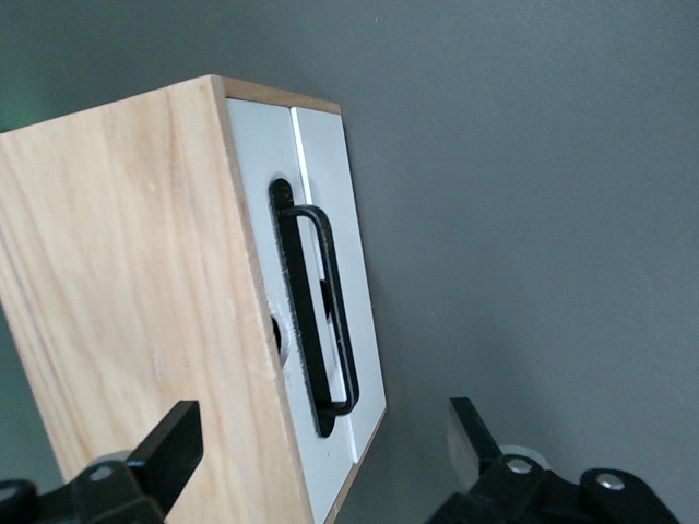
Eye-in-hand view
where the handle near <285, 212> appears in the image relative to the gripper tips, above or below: above
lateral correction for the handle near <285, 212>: left
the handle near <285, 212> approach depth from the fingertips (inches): 6
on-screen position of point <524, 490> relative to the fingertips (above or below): below
